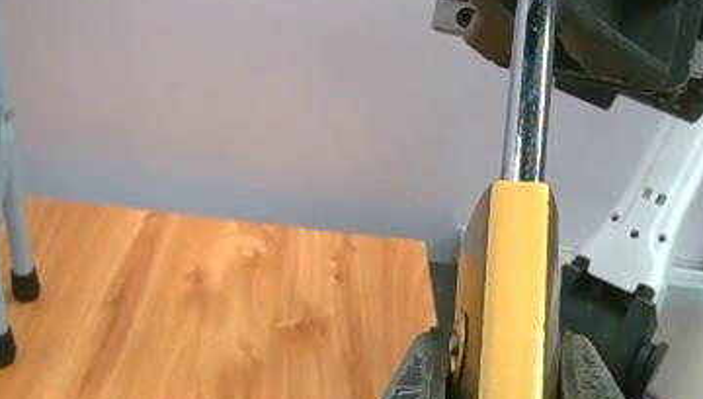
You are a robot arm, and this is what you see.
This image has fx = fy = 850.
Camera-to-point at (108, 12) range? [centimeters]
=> 77.1
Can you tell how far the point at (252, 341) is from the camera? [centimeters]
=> 68.0
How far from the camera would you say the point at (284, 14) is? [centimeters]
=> 76.9
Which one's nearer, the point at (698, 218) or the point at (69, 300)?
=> point at (69, 300)
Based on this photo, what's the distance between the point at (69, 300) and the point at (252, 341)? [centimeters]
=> 14.4
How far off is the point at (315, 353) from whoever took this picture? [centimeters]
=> 67.9
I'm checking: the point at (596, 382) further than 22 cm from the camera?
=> No.
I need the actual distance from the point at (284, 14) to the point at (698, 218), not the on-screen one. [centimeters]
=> 45.7
